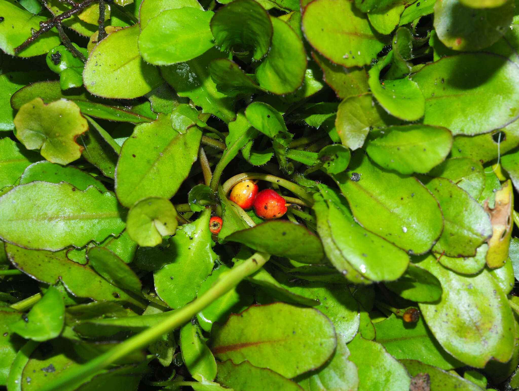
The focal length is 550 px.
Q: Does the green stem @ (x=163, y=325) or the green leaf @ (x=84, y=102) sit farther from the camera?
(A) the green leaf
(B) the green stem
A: A
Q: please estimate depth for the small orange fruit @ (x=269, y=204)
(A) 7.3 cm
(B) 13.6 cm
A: B
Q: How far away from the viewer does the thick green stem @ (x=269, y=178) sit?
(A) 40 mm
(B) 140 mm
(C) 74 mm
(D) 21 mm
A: B
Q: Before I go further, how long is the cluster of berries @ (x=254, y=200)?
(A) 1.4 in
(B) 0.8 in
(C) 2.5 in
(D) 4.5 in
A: B
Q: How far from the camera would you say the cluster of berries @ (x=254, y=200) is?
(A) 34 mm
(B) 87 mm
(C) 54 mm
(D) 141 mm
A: D
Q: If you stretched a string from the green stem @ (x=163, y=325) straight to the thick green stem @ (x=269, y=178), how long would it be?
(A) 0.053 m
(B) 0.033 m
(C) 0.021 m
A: A
